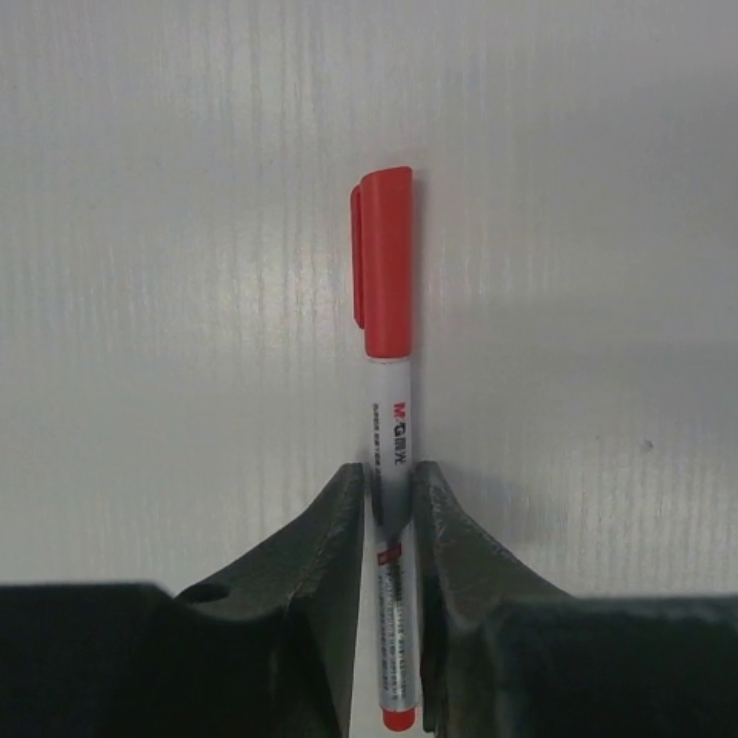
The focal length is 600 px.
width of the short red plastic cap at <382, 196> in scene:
0.5 inches.
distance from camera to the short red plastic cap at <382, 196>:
5.0 inches.
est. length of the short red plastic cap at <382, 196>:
1.6 inches.
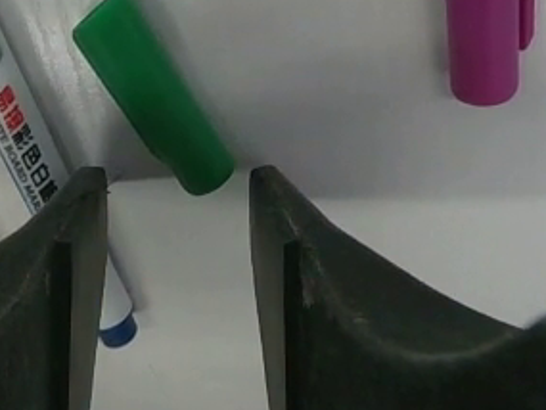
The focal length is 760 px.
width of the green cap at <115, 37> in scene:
0.5 inches.
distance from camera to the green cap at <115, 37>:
5.1 inches.
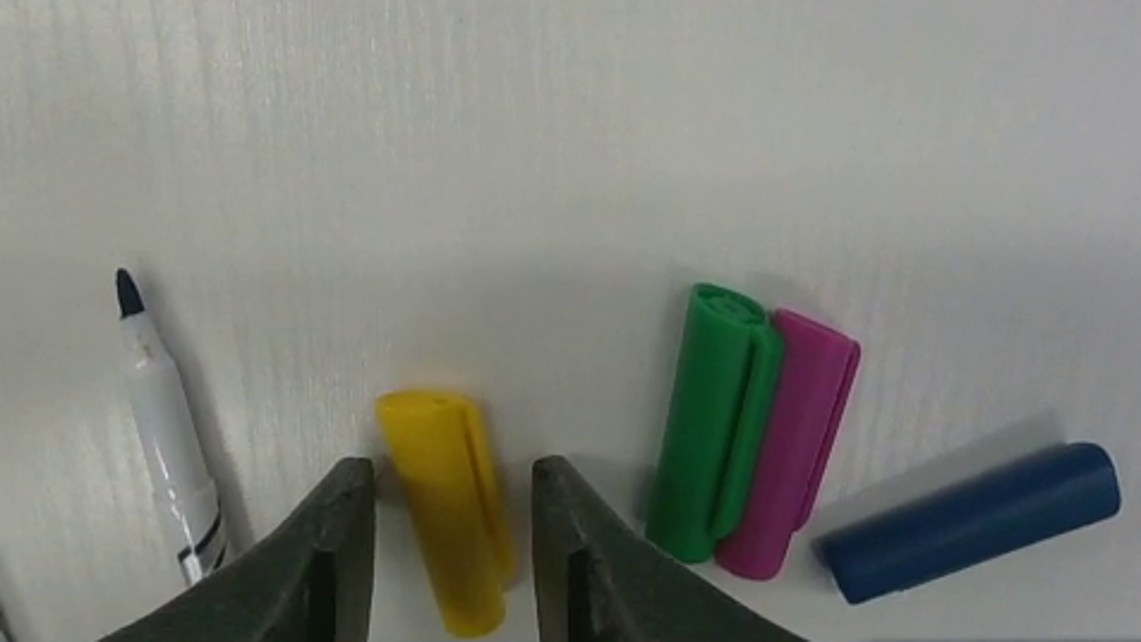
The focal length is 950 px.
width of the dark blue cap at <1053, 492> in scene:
0.5 inches.
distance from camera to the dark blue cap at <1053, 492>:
5.4 inches.
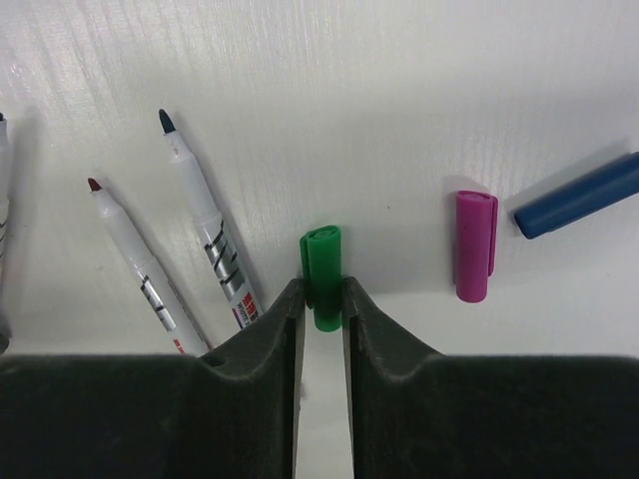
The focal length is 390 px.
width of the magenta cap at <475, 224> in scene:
0.5 inches.
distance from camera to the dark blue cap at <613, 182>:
4.7 inches.
